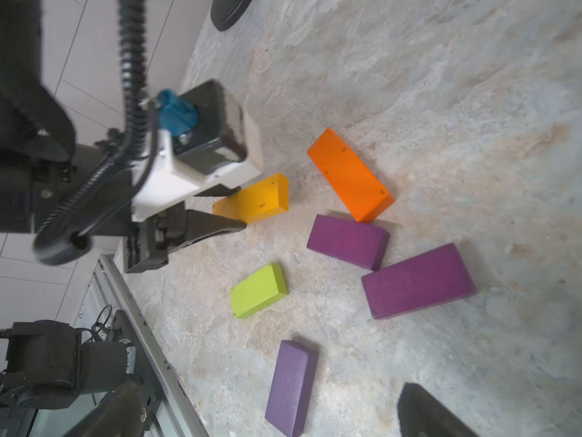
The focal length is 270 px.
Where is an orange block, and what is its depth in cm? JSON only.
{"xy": [366, 197], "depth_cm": 20.4}
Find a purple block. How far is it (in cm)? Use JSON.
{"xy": [429, 280], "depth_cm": 16.5}
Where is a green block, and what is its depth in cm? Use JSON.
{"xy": [261, 289], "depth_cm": 25.7}
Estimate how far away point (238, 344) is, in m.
0.281
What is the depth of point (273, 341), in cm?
25.2
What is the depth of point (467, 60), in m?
0.191
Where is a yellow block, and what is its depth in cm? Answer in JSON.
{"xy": [261, 200], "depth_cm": 24.4}
